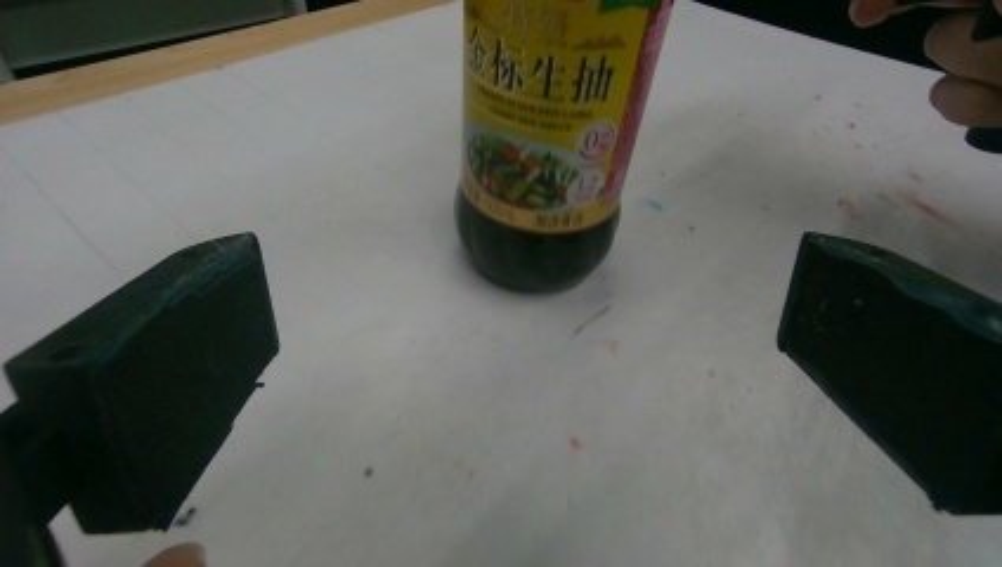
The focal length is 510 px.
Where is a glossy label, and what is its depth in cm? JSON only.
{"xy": [556, 107], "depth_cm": 14.6}
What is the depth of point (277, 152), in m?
0.264
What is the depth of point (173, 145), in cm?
26.2
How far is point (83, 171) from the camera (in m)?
0.241
